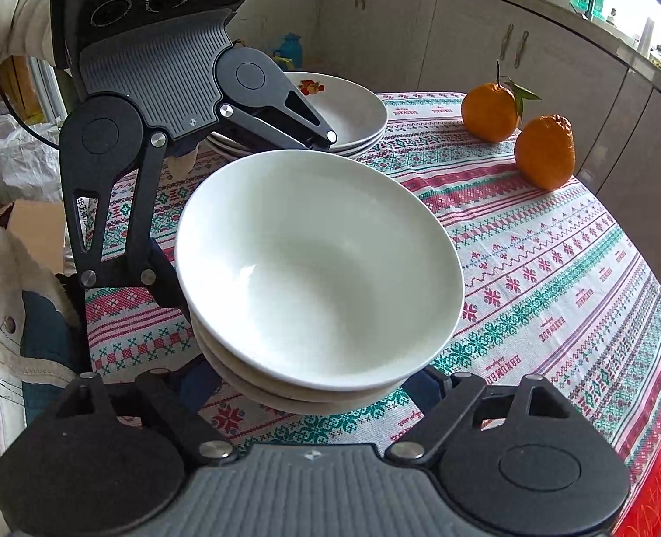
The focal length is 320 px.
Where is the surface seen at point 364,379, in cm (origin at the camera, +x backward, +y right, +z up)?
(-8.5, 1.0, -3.0)

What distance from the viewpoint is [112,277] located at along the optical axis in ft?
0.39

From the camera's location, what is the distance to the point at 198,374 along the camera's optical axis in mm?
105

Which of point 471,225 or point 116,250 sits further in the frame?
point 471,225

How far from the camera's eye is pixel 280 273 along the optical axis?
13.9cm

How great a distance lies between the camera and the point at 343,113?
0.33 metres

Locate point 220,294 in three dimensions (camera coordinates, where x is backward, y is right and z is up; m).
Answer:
(-0.115, -0.040, -0.010)

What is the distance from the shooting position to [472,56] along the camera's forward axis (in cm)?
89.4

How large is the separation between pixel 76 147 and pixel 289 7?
6.116ft

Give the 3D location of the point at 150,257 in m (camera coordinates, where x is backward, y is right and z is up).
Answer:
(-0.127, -0.079, 0.005)

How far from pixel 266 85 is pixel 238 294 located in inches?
4.62

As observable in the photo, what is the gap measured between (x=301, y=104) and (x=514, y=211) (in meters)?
0.24

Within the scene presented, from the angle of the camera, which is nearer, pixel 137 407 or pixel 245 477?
pixel 245 477

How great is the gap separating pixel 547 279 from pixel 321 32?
6.250 feet

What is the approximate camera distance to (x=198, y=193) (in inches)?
4.13

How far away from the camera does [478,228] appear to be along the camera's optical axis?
26.7 centimetres

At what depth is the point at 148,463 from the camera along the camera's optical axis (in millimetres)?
45

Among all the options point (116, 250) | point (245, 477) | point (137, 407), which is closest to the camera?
point (245, 477)

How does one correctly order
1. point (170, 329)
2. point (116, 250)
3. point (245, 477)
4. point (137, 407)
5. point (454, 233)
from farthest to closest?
point (454, 233)
point (116, 250)
point (170, 329)
point (137, 407)
point (245, 477)

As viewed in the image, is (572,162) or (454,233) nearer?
(454,233)

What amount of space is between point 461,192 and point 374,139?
105mm

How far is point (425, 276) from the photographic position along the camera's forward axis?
129mm

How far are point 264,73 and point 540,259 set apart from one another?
0.27 meters
